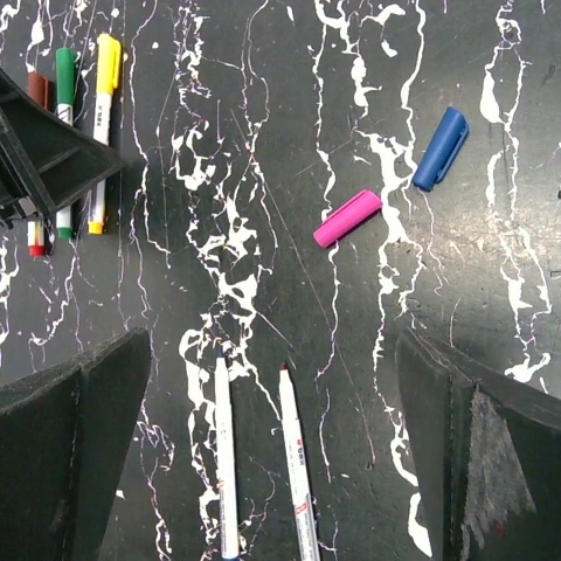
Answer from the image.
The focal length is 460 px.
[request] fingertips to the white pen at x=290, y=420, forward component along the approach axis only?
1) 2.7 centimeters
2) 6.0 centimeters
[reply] 1)
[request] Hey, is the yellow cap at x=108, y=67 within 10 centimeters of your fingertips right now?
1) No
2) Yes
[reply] 1)
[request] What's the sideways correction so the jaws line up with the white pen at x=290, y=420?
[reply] 0.4 centimeters to the right
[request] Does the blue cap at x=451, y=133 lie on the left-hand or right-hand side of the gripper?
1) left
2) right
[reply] 2)
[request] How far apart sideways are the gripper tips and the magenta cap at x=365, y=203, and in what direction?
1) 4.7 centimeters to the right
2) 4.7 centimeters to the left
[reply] 1)
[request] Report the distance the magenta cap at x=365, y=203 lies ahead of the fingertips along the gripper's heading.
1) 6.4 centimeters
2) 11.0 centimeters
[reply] 2)
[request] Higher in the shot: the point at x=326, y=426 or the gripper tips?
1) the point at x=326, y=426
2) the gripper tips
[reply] 2)
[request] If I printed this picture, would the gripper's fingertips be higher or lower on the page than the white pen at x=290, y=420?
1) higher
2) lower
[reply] 1)
